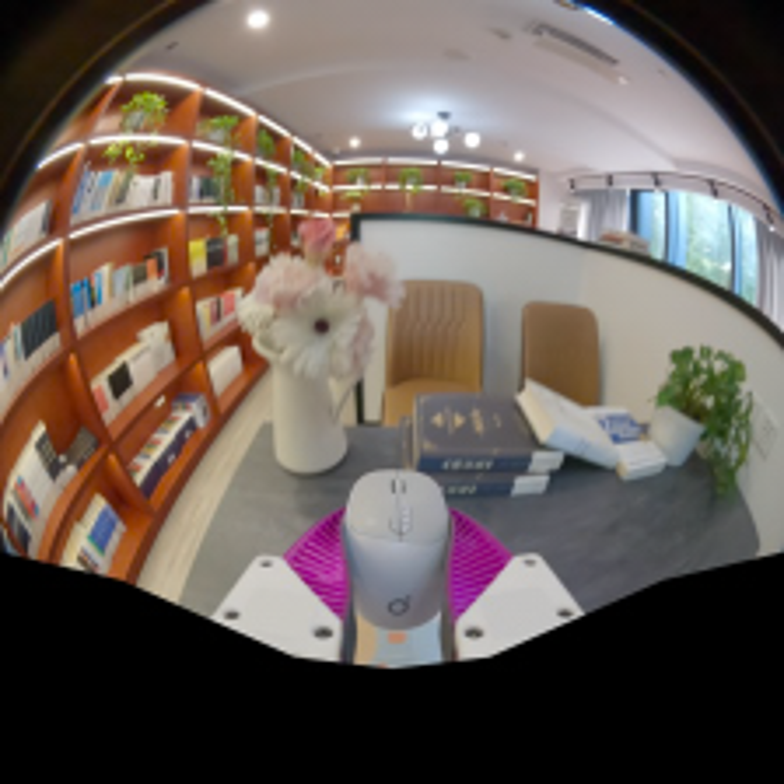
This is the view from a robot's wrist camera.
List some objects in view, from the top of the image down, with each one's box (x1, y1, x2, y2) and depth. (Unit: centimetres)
- green potted plant: [346, 168, 371, 189]; 365.6 cm
- green potted plant: [500, 178, 528, 200]; 356.4 cm
- green potted plant: [462, 196, 486, 217]; 377.5 cm
- dark hardcover book: [206, 238, 224, 270]; 160.9 cm
- tan leather chair: [382, 280, 483, 427]; 127.5 cm
- tan leather chair: [522, 301, 598, 406]; 102.6 cm
- white flower vase: [252, 340, 354, 476]; 45.6 cm
- open white book: [518, 378, 665, 480]; 46.6 cm
- dark hardcover book: [413, 392, 564, 472]; 47.0 cm

